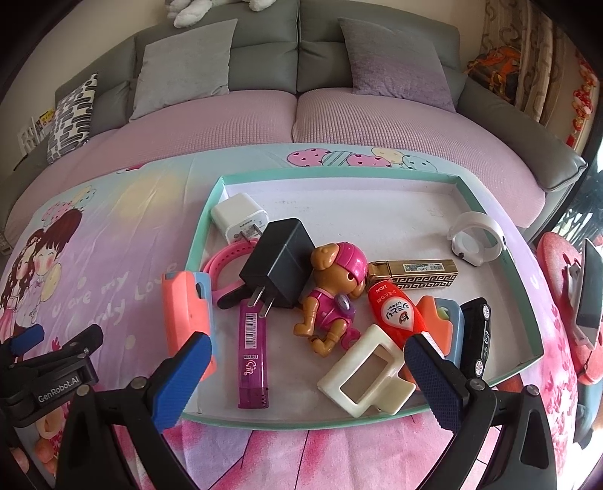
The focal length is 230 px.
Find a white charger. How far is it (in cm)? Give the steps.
Position in the image: (238, 218)
Opposite edges: (220, 232), (260, 205)
Size in pixels = √((260 − 220)² + (232 − 205)²) = 48 px
Actual size ≈ 4.1 cm
Distance from the camera = focal length × actual size ÷ size in pixels = 230 × 4.1 ÷ 48 = 19.6 cm
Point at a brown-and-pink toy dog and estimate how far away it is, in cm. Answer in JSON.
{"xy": [332, 294], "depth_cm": 15.5}
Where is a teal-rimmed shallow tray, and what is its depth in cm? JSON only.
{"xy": [414, 213], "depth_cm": 23.0}
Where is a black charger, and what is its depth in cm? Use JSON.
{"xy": [280, 262], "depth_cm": 14.5}
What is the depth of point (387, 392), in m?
0.12
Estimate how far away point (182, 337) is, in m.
0.12
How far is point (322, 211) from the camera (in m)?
0.23
